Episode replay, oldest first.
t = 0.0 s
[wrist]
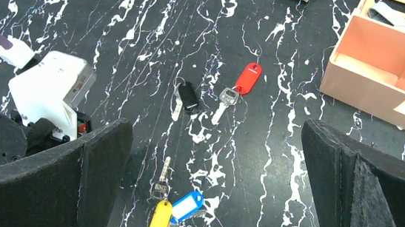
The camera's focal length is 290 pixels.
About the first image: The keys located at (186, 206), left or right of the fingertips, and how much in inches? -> 1.8in left
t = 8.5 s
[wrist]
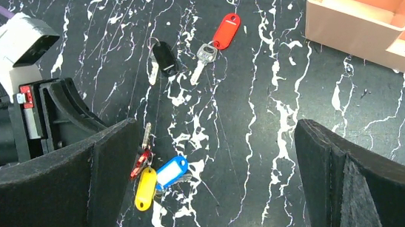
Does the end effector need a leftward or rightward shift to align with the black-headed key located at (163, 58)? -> left
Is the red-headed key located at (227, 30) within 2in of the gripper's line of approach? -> no
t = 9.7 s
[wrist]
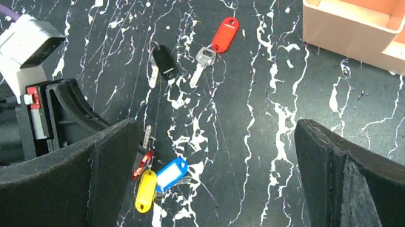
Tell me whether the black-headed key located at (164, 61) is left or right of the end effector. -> left
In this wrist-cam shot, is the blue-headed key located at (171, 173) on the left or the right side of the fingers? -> left
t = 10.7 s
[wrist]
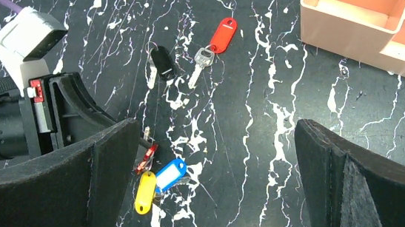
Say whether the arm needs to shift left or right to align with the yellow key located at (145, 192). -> left
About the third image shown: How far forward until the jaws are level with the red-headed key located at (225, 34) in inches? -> about 7.9in
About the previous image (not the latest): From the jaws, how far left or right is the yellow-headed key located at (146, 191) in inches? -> 3.6in left
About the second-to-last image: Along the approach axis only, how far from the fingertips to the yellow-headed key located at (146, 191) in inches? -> about 1.7in
